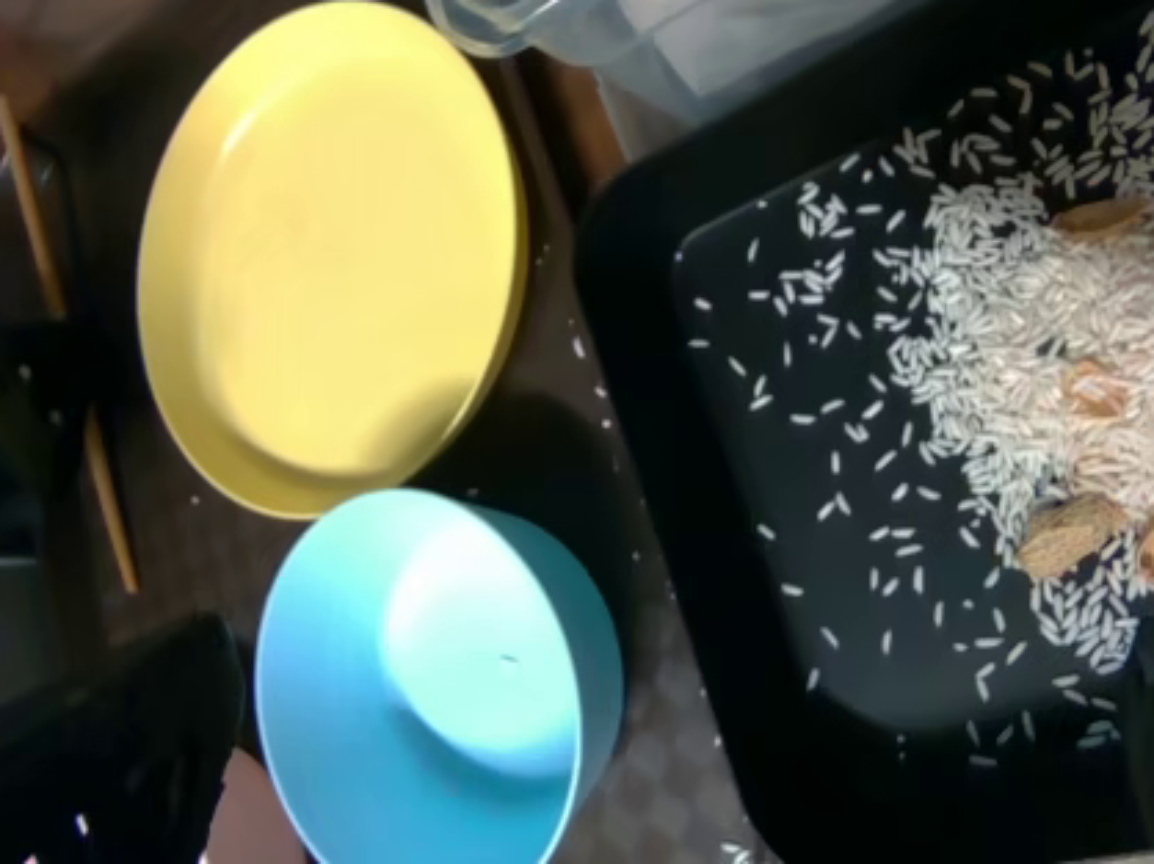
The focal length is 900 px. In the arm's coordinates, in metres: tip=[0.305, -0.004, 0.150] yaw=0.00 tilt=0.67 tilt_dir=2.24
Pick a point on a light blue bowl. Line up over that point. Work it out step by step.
Light blue bowl: at (440, 652)
Where the gripper would land: (936, 541)
Error right in the image: about -0.162 m
Error up in the image: about -0.045 m
Image right, in the arm's axes = (cos(yaw), sin(yaw)) = (cos(0.00), sin(0.00)) = (1.000, 0.000)
Image up, in the arm's axes = (-sin(yaw), cos(yaw)) = (0.000, 1.000)
Move = error right * image right + error up * image up = -0.162 * (1.000, 0.000) + (-0.045) * (0.000, 1.000) = (-0.162, -0.045) m
Target = tip + move = (0.305, -0.004) + (-0.162, -0.045) = (0.143, -0.049) m
Length of the move = sqrt((-0.162)^2 + (-0.045)^2) = 0.168 m
Lined up already (within 0.02 m)? 0.168 >= 0.02, so no
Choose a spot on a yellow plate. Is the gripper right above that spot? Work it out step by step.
Yellow plate: at (335, 244)
Where the gripper would land: (936, 541)
Error right in the image: about -0.214 m
Error up in the image: about 0.098 m
Image right, in the arm's axes = (cos(yaw), sin(yaw)) = (cos(0.00), sin(0.00)) = (1.000, 0.000)
Image up, in the arm's axes = (-sin(yaw), cos(yaw)) = (0.000, 1.000)
Move = error right * image right + error up * image up = -0.214 * (1.000, 0.000) + 0.098 * (0.000, 1.000) = (-0.214, 0.098) m
Target = tip + move = (0.305, -0.004) + (-0.214, 0.098) = (0.091, 0.094) m
Length of the move = sqrt((-0.214)^2 + 0.098^2) = 0.235 m
Lined up (within 0.02 m)? 0.235 >= 0.02, so no
